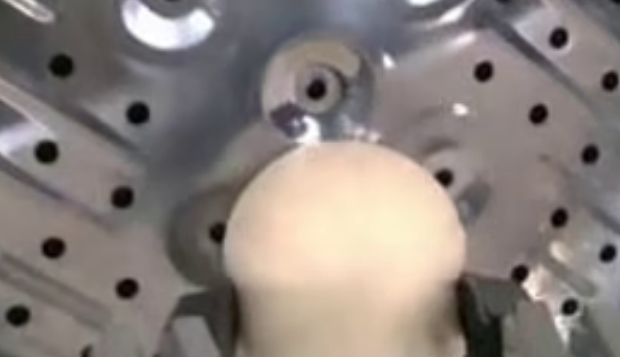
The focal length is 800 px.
<question>Estimate the distance between the camera and point <13, 20>.
A) 33.5 centimeters
B) 21.0 centimeters</question>
<answer>B</answer>
<question>Need depth of point <15, 338> from the camera.
A) 9.1 centimeters
B) 5.7 centimeters
C) 14.6 centimeters
D) 23.4 centimeters</question>
<answer>D</answer>
<question>i need the depth for point <15, 261>
A) 15.3 centimeters
B) 22.9 centimeters
C) 34.0 centimeters
D) 10.3 centimeters</question>
<answer>B</answer>
<question>What's the depth to point <59, 85>?
A) 4.8 centimeters
B) 21.8 centimeters
C) 46.6 centimeters
D) 10.2 centimeters</question>
<answer>B</answer>
<question>Is point <281, 63> less than 33 centimeters from the camera?
A) Yes
B) No</question>
<answer>A</answer>
<question>how far away is point <500, 162> from the camera in this shot
A) 25.5 centimeters
B) 52.4 centimeters
C) 107.7 centimeters
D) 221.3 centimeters</question>
<answer>A</answer>
